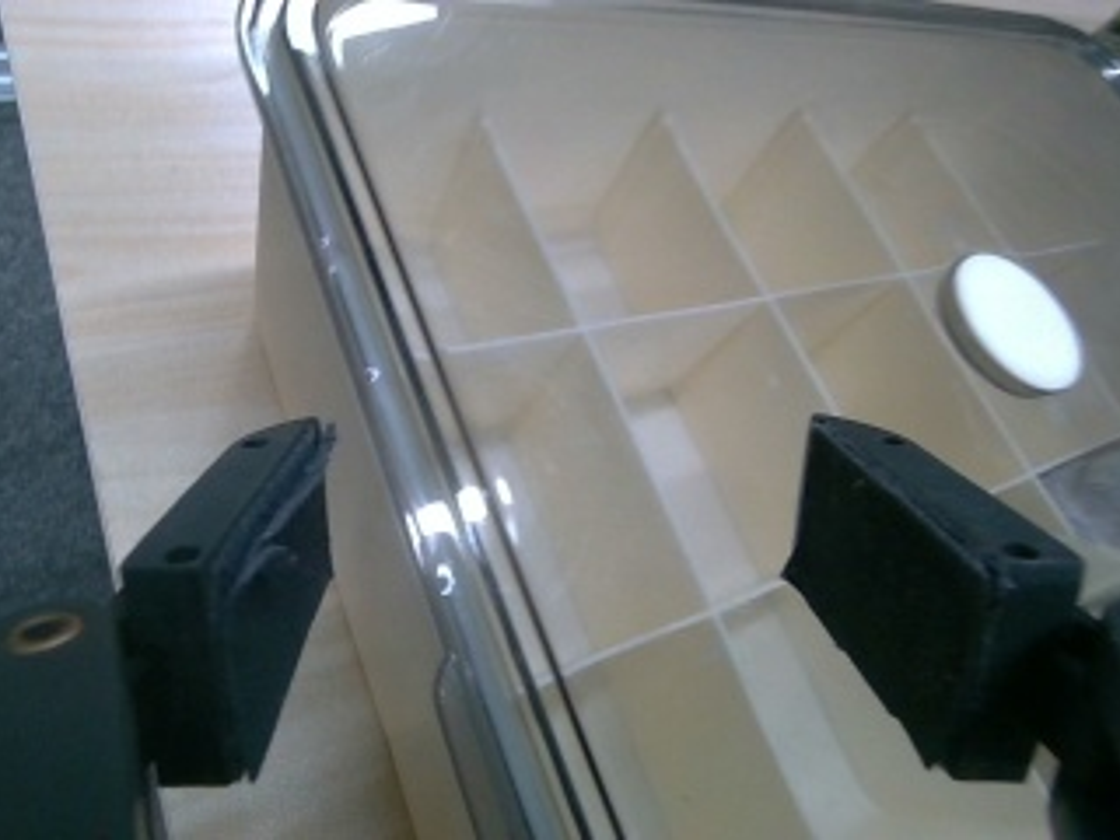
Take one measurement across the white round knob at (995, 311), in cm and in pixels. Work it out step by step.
Physical size ≈ 3.5 cm
Opposite edges: (953, 269), (1069, 385)
Apparent size = √((1069 − 953)² + (385 − 269)²) = 164 px
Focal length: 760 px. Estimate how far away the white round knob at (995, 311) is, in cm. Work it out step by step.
Depth = focal length × physical size / apparent size = 760 × 3.5 / 164 = 16.2 cm
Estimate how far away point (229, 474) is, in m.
0.08
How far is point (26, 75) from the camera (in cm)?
20.0
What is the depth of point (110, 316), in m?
0.18
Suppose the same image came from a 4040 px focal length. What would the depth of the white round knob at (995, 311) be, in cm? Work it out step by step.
Depth = focal length × physical size / apparent size = 4040 × 3.5 / 164 = 86.2 cm
